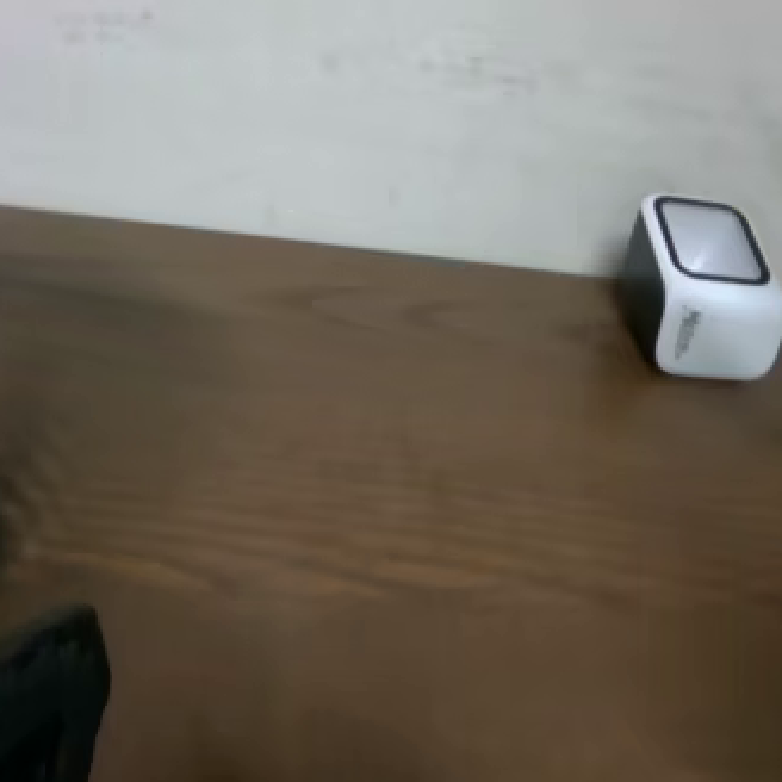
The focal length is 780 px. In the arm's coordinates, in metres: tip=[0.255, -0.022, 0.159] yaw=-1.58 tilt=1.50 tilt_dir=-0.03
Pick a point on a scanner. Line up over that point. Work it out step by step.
Scanner: pixel (709, 284)
Spot straight below the gripper: below the image
Gap right in the image ~ 0.174 m
Gap up in the image ~ 0.396 m
Image right, in the arm's axes = (cos(yaw), sin(yaw)) = (cos(-1.58), sin(-1.58)) = (-0.009, -1.000)
Image up, in the arm's axes = (-sin(yaw), cos(yaw)) = (1.000, -0.009)
Move = gap right * image right + gap up * image up = 0.174 * (-0.009, -1.000) + 0.396 * (1.000, -0.009) = (0.394, -0.178) m
Target = tip + move = (0.255, -0.022) + (0.394, -0.178) = (0.649, -0.200) m
Length of the move = sqrt(0.394**2 + (-0.178)**2) = 0.432 m
Lined up already (within 0.02 m)? 0.432 >= 0.02, so no
